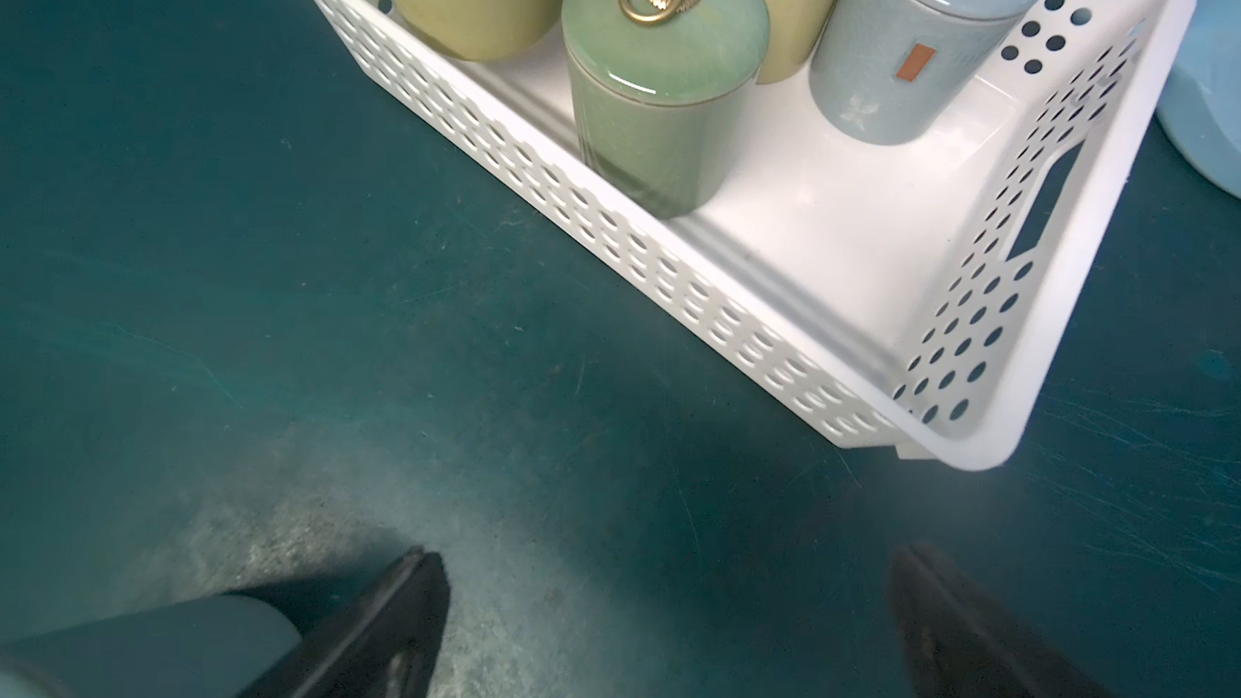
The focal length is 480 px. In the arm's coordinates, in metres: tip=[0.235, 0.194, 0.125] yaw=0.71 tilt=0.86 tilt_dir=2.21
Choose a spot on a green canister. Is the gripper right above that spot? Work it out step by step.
Green canister: at (666, 11)
Going straight down, the gripper lands at: (636, 558)
Gap right in the picture ~ 0.001 m
Gap up in the picture ~ 0.172 m
Picture right, in the arm's axes = (cos(yaw), sin(yaw)) = (cos(0.71), sin(0.71)) = (0.758, 0.652)
Picture up, in the arm's axes = (-sin(yaw), cos(yaw)) = (-0.652, 0.758)
Move = gap right * picture right + gap up * picture up = 0.001 * (0.758, 0.652) + 0.172 * (-0.652, 0.758) = (-0.111, 0.131) m
Target = tip + move = (0.235, 0.194) + (-0.111, 0.131) = (0.124, 0.325) m
Distance to move = sqrt((-0.111)**2 + 0.131**2) = 0.172 m
Lined up (within 0.02 m)? 0.172 >= 0.02, so no
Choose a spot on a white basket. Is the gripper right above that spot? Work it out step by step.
White basket: at (846, 273)
Going straight down, the gripper lands at: (636, 558)
Gap right in the picture ~ 0.109 m
Gap up in the picture ~ 0.131 m
Picture right, in the arm's axes = (cos(yaw), sin(yaw)) = (cos(0.71), sin(0.71)) = (0.758, 0.652)
Picture up, in the arm's axes = (-sin(yaw), cos(yaw)) = (-0.652, 0.758)
Move = gap right * picture right + gap up * picture up = 0.109 * (0.758, 0.652) + 0.131 * (-0.652, 0.758) = (-0.003, 0.170) m
Target = tip + move = (0.235, 0.194) + (-0.003, 0.170) = (0.232, 0.364) m
Distance to move = sqrt((-0.003)**2 + 0.170**2) = 0.170 m
Lined up (within 0.02 m)? 0.170 >= 0.02, so no
